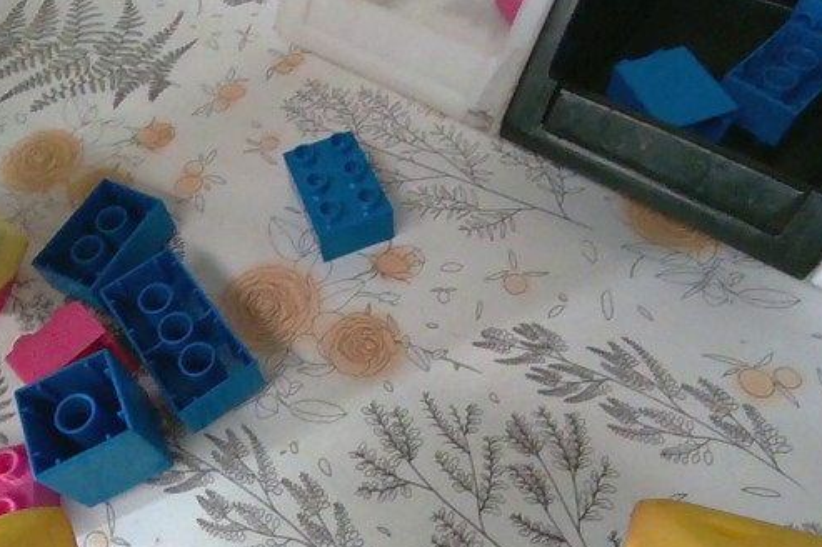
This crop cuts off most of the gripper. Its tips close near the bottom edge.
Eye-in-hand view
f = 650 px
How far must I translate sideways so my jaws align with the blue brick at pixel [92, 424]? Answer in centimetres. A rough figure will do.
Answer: It's 8 cm left.
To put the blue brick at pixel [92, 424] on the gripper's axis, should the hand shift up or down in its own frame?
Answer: Move the gripper down.
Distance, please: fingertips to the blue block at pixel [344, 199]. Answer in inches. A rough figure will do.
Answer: Something like 7 in.
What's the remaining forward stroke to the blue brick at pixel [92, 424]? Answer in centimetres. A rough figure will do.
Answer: About 9 cm.
